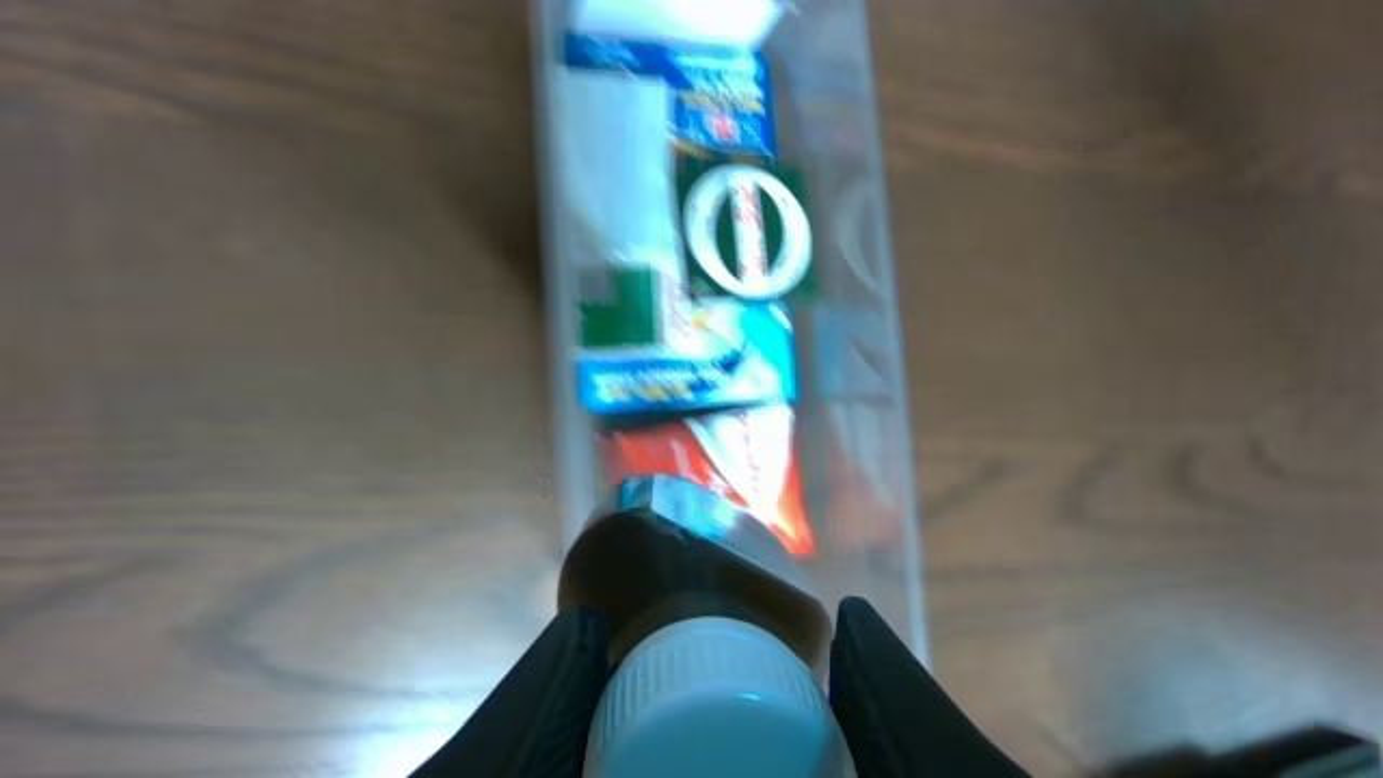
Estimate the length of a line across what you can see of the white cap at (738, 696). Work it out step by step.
True span ~ 2.5 cm
Endpoints: (603, 696), (824, 696)
Apparent span = 824 - 603 = 221 px
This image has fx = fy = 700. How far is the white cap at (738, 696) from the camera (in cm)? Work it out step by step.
Depth = focal length * true span / apparent span = 700 * 2.5 / 221 = 7.9 cm
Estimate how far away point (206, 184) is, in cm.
29.6
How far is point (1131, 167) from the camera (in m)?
0.464
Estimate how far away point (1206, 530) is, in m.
0.458
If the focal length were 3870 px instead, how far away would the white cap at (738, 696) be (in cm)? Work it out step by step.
Depth = focal length * true span / apparent span = 3870 * 2.5 / 221 = 43.8 cm
